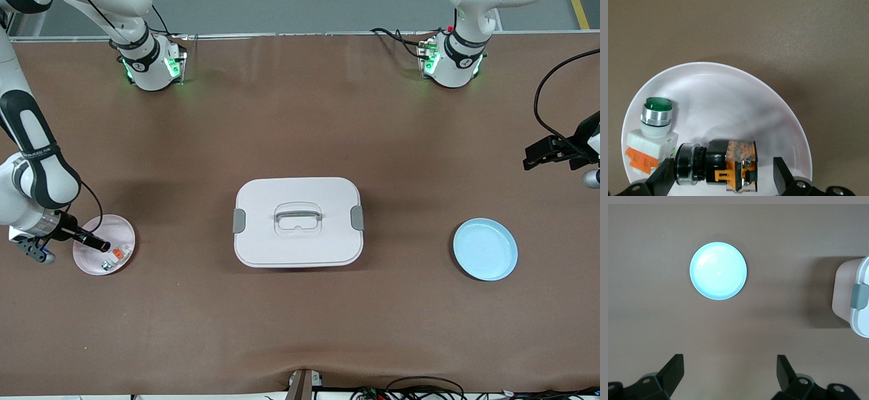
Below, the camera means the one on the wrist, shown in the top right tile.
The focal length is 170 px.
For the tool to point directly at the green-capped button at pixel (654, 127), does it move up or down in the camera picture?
Up
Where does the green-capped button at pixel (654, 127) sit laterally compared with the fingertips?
Left 0.063 m
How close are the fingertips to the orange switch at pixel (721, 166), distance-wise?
0.032 m
